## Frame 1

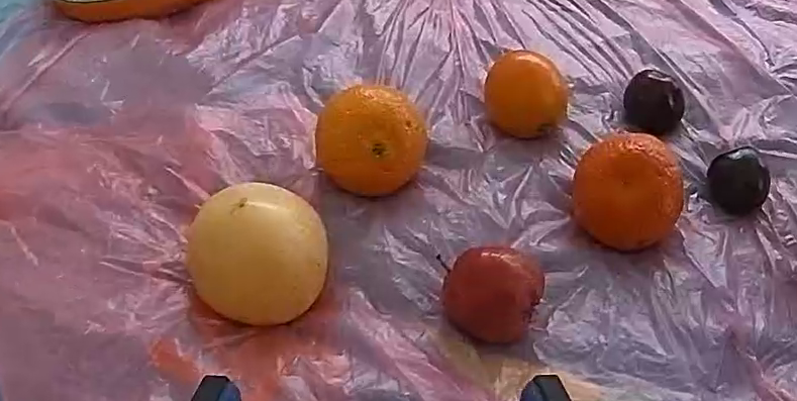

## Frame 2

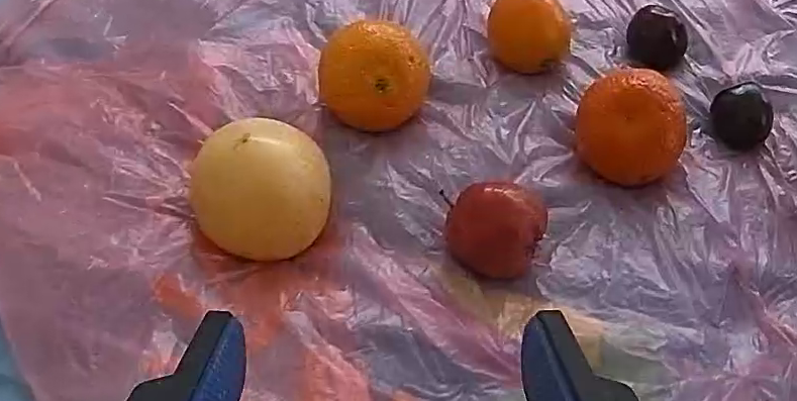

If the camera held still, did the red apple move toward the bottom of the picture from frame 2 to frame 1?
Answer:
Yes
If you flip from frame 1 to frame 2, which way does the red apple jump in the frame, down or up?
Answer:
Up
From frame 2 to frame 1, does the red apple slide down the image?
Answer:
Yes
